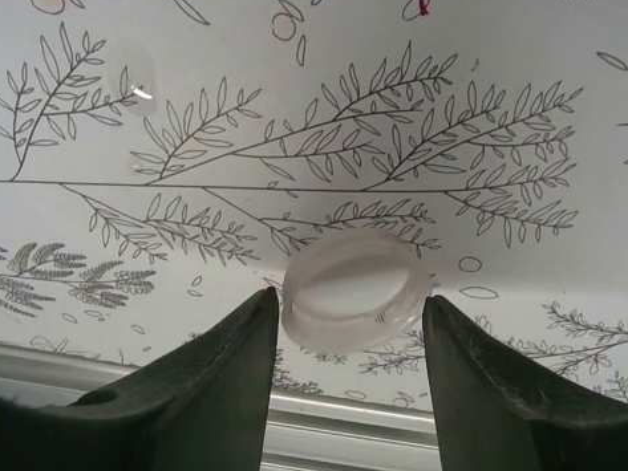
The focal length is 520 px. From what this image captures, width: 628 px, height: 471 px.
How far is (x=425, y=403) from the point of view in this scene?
187mm

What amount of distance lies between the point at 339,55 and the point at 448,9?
0.026 metres

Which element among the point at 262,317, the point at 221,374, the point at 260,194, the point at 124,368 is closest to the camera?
the point at 221,374

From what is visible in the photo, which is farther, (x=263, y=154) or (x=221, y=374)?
(x=263, y=154)

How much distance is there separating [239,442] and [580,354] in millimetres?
117

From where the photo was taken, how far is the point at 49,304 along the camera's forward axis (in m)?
0.188

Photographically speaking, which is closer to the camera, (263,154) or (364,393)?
(263,154)

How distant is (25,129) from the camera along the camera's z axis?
0.149m

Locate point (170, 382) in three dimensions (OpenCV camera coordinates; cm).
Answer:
(-2.2, 2.3, 8.4)

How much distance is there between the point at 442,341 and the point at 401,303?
4.8 centimetres

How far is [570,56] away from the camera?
113 mm

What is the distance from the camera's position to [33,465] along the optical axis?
0.044 m

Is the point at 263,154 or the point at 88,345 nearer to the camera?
the point at 263,154

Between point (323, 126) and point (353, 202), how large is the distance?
23 mm

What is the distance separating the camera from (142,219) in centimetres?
16.0

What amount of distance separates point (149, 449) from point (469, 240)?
10.8cm

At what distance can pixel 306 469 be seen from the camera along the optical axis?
22.3 centimetres

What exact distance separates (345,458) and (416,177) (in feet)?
0.439

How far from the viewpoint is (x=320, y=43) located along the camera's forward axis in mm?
121

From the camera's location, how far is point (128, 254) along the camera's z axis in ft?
0.554

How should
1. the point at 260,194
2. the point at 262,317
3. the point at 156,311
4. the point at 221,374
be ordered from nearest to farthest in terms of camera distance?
the point at 221,374, the point at 262,317, the point at 260,194, the point at 156,311

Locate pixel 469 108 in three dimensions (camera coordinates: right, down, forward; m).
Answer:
(0.038, -0.031, 0.124)

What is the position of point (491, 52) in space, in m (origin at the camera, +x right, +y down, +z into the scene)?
(0.040, -0.042, 0.116)
